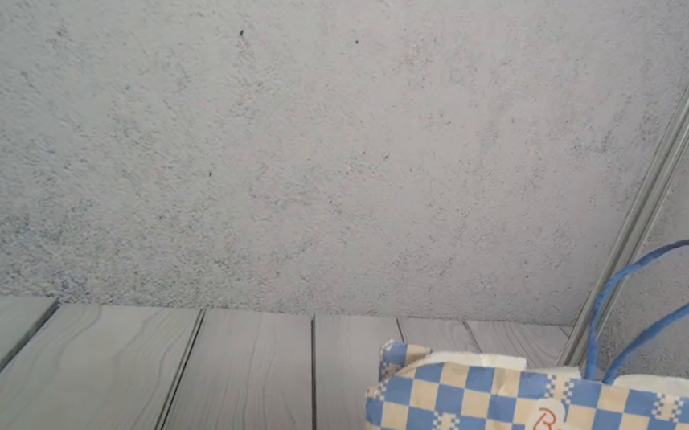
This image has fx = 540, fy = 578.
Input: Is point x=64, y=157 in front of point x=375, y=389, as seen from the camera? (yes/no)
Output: no
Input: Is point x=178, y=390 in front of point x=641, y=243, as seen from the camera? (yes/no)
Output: yes
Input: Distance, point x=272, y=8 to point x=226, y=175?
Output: 14.2 centimeters
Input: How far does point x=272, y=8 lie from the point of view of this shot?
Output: 49.1 centimeters
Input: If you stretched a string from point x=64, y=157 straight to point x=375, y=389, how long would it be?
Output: 35.0 centimeters
